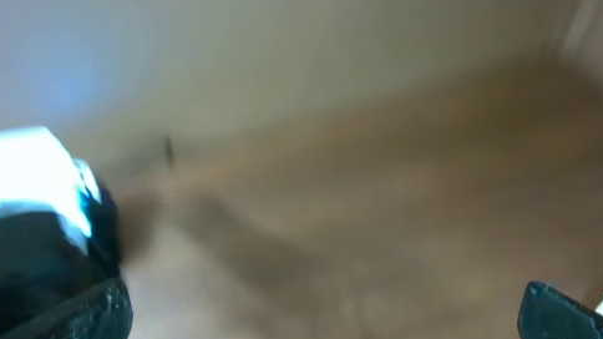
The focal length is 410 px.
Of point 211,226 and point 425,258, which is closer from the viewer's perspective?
point 425,258

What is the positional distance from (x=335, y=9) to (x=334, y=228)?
0.284m

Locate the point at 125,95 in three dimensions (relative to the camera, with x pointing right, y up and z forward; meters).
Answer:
(-0.229, 0.097, 0.536)

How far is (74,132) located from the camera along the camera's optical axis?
0.560 metres

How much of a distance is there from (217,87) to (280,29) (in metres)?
0.121

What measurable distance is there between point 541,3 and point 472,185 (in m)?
0.310

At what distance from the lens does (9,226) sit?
0.209m

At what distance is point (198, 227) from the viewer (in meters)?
0.565

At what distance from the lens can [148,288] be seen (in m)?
0.521

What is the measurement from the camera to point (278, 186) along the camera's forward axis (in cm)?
58.4

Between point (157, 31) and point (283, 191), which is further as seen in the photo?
point (283, 191)

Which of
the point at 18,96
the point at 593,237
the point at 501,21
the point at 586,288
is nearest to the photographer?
the point at 586,288

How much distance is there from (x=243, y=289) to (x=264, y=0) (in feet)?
1.147

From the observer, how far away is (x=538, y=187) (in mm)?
511

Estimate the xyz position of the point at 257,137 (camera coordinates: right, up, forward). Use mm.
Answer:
(-69, 51, 646)

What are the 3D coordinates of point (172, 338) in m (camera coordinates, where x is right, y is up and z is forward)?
(-0.146, -0.192, 0.477)

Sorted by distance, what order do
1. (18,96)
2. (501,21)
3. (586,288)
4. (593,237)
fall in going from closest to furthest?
(586,288), (593,237), (18,96), (501,21)

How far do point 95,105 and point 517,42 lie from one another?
2.101 ft

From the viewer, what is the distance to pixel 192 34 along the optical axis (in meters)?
0.493

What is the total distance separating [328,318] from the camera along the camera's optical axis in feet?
1.507

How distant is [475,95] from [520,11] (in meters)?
0.140

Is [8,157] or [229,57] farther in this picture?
[229,57]

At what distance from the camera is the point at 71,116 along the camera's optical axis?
539mm
